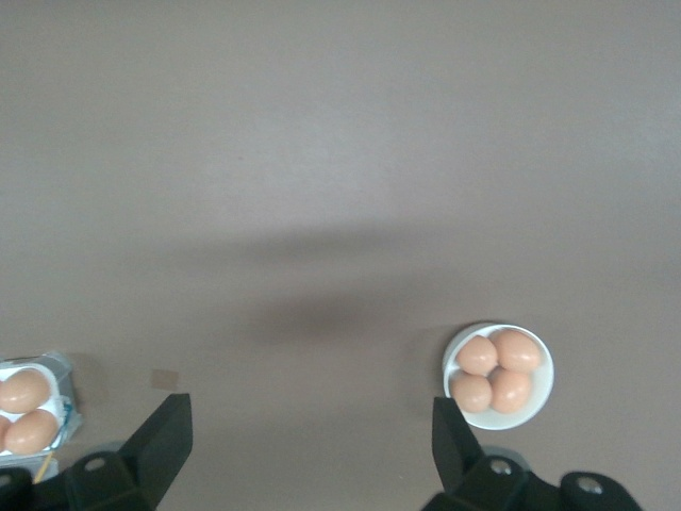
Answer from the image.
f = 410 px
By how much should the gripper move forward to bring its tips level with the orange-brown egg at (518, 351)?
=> 0.263 meters.
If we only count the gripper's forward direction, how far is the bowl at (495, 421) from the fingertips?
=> 0.271 meters.
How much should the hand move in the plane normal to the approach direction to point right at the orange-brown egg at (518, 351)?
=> 0.200 meters to the right, 0.072 meters down.
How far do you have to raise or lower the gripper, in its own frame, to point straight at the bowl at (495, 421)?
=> 0.154 meters down.
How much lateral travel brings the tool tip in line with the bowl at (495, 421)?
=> 0.181 meters to the right.
